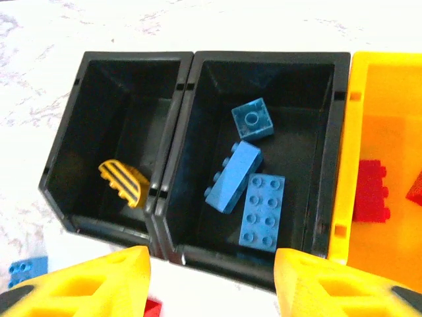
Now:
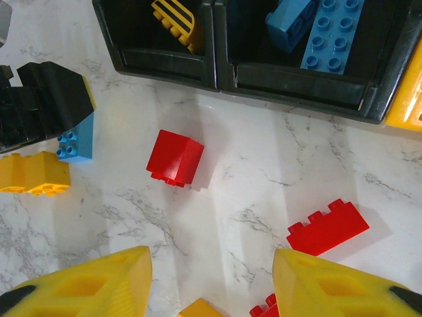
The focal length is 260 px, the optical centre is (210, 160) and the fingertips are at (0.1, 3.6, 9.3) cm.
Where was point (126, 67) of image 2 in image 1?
[77, 231]
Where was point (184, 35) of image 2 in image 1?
[132, 203]
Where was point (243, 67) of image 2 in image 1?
[188, 250]
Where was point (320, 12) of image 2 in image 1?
[250, 189]
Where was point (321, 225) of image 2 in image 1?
out of view
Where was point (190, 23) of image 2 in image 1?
[136, 192]
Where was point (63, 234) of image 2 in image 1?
out of view
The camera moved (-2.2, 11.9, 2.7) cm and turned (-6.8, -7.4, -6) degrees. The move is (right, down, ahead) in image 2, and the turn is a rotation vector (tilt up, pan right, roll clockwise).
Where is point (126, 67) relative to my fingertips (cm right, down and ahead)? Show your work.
Same point in image 1: (77, 231)
Lens distortion: small
Without the rotation = (77, 231) rotated by (6.8, 7.4, 6) degrees = (115, 184)
Parallax in y = 184 − 67 = 117 px
Pixels from centre = 184 − 160 = 24 px
Depth = (focal length × move down − pixels from centre × move ahead) / parallax = (260 × 11.9 − 24 × 2.7) / 117 = (3094 − 64.8) / 117 = 3029.2 / 117 = 25.9 cm
Right of the camera = (x − centre x) × depth / focal length = (126 − 210) × 25.9 / 260 = -8.4 cm
Down from the camera = (y − centre y) × depth / focal length = (67 − 160) × 25.9 / 260 = -9.3 cm
From the fingertips = (right, down, depth) − fingertips = (-8.4, -9.3, 25.9) − (0.1, 3.6, 9.3) = (-8.5, -12.9, 16.6) cm
Would the fingertips close on that exact spot? no
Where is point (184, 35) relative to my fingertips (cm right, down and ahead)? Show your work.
Same point in image 1: (132, 203)
Lens distortion: small
Without the rotation = (132, 203) rotated by (6.8, 7.4, 6) degrees = (166, 165)
Parallax in y = 165 − 35 = 130 px
Pixels from centre = 165 − 160 = 5 px
Depth = (focal length × move down − pixels from centre × move ahead) / parallax = (260 × 11.9 − 5 × 2.7) / 130 = (3094 − 13.5) / 130 = 3080.5 / 130 = 23.7 cm
Right of the camera = (x − centre x) × depth / focal length = (184 − 210) × 23.7 / 260 = -2.4 cm
Down from the camera = (y − centre y) × depth / focal length = (35 − 160) × 23.7 / 260 = -11.4 cm
From the fingertips = (right, down, depth) − fingertips = (-2.4, -11.4, 23.7) − (0.1, 3.6, 9.3) = (-2.5, -15.0, 14.4) cm
Would the fingertips close on that exact spot? no
